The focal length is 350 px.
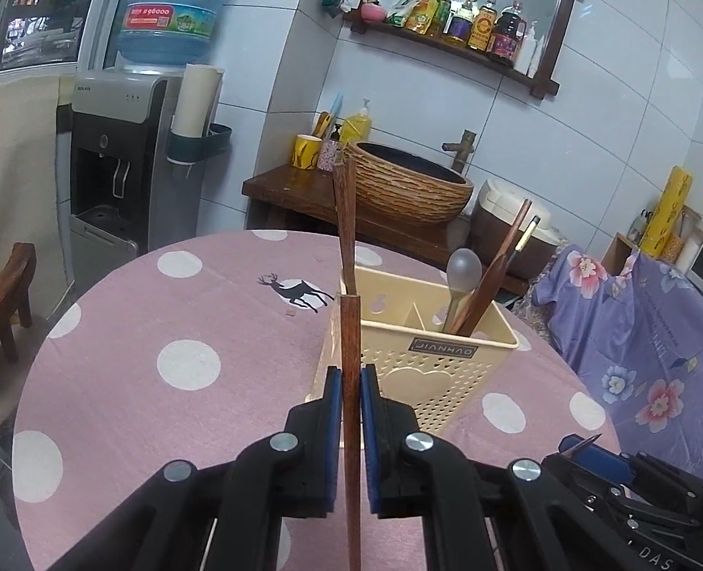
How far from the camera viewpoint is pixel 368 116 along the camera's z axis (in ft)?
3.683

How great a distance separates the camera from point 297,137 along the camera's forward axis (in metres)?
1.055

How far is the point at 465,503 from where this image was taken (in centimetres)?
5.7

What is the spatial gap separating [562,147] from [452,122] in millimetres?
424

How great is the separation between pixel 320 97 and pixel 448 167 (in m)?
0.529

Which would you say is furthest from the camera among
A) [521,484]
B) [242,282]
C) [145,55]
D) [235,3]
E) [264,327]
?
[235,3]

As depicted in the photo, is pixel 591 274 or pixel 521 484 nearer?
pixel 521 484

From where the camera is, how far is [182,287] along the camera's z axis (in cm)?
42.3

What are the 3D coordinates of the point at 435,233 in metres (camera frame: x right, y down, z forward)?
(0.223, -0.140, 0.895)

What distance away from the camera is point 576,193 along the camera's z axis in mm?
1079

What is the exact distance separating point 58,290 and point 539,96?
1.710 m

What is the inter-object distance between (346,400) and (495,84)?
1.242 m

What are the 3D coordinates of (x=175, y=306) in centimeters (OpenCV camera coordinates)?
(-21.9, 2.6, 38.9)

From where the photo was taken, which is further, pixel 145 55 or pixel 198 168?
pixel 198 168

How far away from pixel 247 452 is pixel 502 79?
1.290m

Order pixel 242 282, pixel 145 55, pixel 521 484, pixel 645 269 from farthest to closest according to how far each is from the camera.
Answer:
pixel 645 269 > pixel 145 55 > pixel 242 282 > pixel 521 484

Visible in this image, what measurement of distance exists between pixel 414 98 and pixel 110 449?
1237 mm

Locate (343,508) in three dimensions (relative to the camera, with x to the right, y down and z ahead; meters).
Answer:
(-0.007, 0.185, 0.244)

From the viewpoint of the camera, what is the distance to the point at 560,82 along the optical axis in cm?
90.3

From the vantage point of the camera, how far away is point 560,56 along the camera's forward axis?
85.4 centimetres

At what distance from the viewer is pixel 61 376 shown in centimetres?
24.4

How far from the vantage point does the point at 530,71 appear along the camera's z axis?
0.867 metres

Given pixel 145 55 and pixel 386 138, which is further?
pixel 386 138
